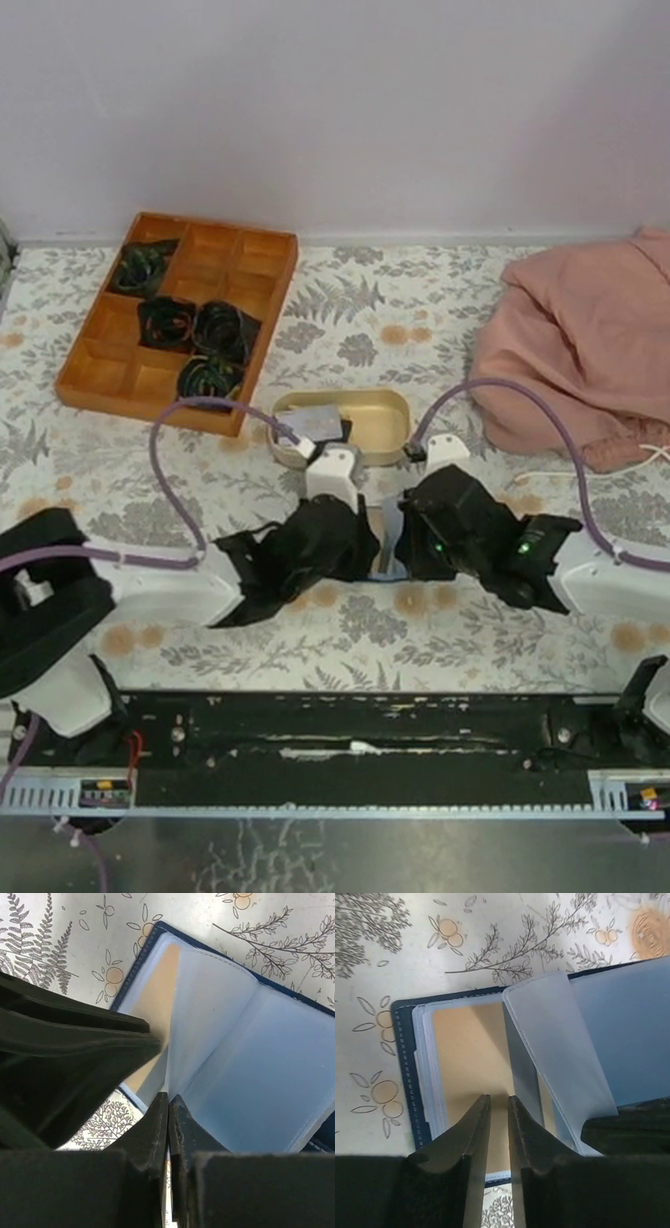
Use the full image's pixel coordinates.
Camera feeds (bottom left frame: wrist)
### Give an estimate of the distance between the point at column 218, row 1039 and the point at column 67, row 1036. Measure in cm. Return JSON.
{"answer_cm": 6.8}

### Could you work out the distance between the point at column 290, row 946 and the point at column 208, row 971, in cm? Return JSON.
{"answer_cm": 6.2}

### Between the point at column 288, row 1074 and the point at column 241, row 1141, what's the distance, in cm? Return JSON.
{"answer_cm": 3.9}

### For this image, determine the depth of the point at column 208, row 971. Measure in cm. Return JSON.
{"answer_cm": 13.8}

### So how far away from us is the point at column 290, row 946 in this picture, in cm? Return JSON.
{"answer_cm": 16.7}

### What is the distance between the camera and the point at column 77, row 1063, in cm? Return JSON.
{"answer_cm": 13.2}

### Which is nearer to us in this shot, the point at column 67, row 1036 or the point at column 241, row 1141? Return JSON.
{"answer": "point at column 67, row 1036"}

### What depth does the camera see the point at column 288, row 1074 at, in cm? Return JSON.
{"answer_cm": 13.8}

